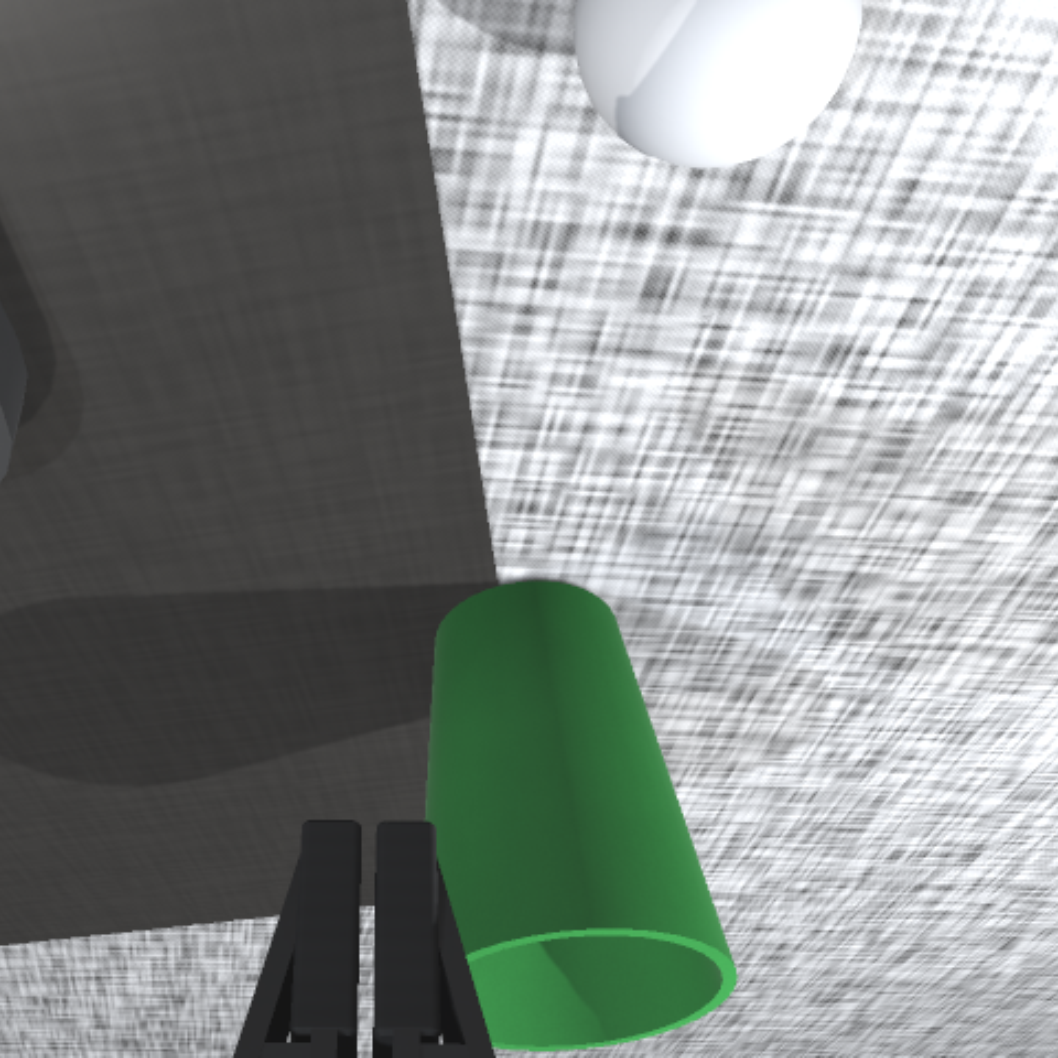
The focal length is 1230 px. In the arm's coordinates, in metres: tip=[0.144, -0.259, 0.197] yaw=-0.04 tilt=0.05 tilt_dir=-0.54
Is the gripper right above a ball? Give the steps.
Ball: at (713, 71)
Spot straight below the gripper: (349, 179)
Error right in the image ≈ 0.047 m
Error up in the image ≈ 0.041 m
Image right, in the arm's axes = (cos(yaw), sin(yaw)) = (cos(-0.04), sin(-0.04)) = (0.999, -0.040)
Image up, in the arm's axes = (-sin(yaw), cos(yaw)) = (0.040, 0.999)
Move = error right × image right + error up × image up = 0.047 × (0.999, -0.040) + 0.041 × (0.040, 0.999) = (0.049, 0.039) m
Target = tip + move = (0.144, -0.259) + (0.049, 0.039) = (0.193, -0.220) m
Length of the move = √(0.049² + 0.039²) = 0.063 m
Lined up (within 0.02 m)? 0.063 ≥ 0.02, so no
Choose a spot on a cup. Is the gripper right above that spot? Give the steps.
Cup: at (563, 829)
Spot straight below the gripper: (349, 179)
Error right in the image ≈ 0.041 m
Error up in the image ≈ -0.105 m
Image right, in the arm's axes = (cos(yaw), sin(yaw)) = (cos(-0.04), sin(-0.04)) = (0.999, -0.040)
Image up, in the arm's axes = (-sin(yaw), cos(yaw)) = (0.040, 0.999)
Move = error right × image right + error up × image up = 0.041 × (0.999, -0.040) + (-0.105) × (0.040, 0.999) = (0.037, -0.107) m
Target = tip + move = (0.144, -0.259) + (0.037, -0.107) = (0.181, -0.366) m
Length of the move = √(0.037² + (-0.107)²) = 0.113 m
Lined up (within 0.02 m)? 0.113 ≥ 0.02, so no
